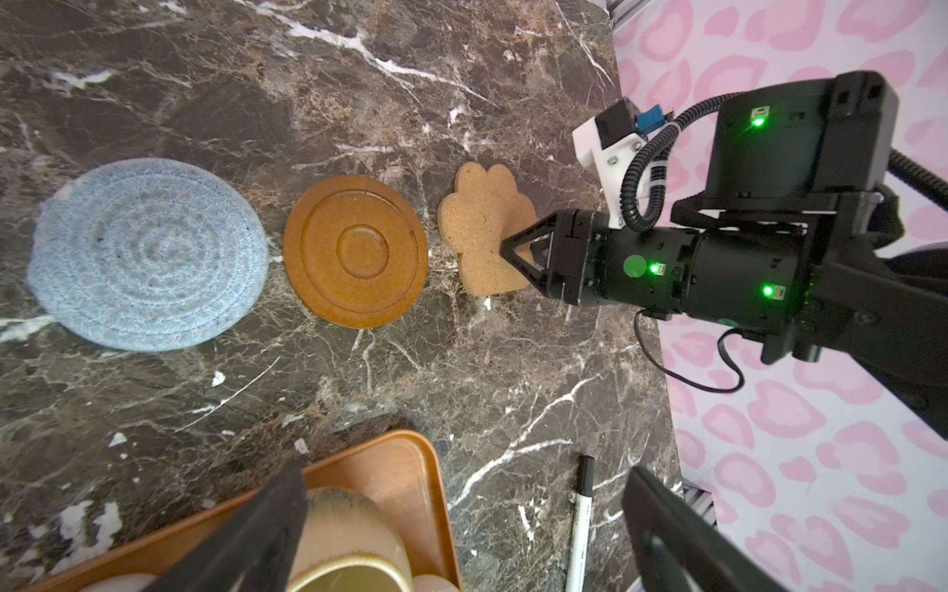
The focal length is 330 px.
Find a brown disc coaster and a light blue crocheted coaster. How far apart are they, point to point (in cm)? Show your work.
Brown disc coaster: pixel (354, 250), depth ≈ 25.5 cm
Light blue crocheted coaster: pixel (148, 253), depth ≈ 19.3 cm
Gap across the image ≈ 10.0 cm
Depth gap = 25.5 - 19.3 = 6.2 cm
Distance = √(gap across the image² + depth gap²) = √(10.0² + 6.2²) = 11.8 cm
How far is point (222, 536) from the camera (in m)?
0.068
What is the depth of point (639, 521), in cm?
8.7
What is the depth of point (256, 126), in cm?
23.2
